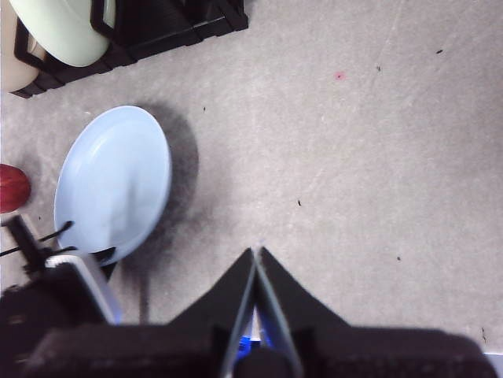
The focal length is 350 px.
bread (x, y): No bread in view.
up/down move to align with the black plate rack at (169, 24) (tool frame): 10.1 centimetres up.
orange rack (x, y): Not in frame.
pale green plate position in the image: (59, 27)
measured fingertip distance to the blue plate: 37.8 centimetres.
